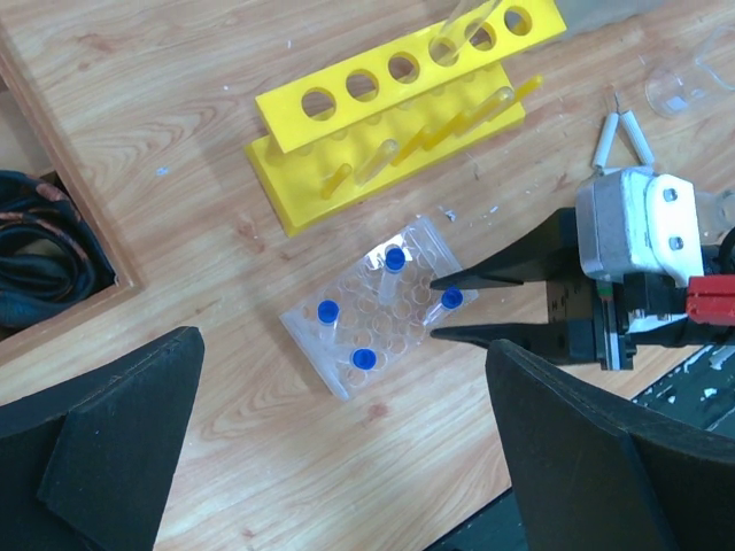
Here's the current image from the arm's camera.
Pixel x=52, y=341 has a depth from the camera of 13.1 inches.
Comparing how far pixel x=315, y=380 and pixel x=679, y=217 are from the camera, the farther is pixel x=315, y=380.
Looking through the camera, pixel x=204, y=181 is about 14.6 inches away.
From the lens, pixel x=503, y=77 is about 17.0 inches away.
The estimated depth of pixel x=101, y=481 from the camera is 3.5 inches.
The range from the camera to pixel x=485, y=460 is 16.2 inches.
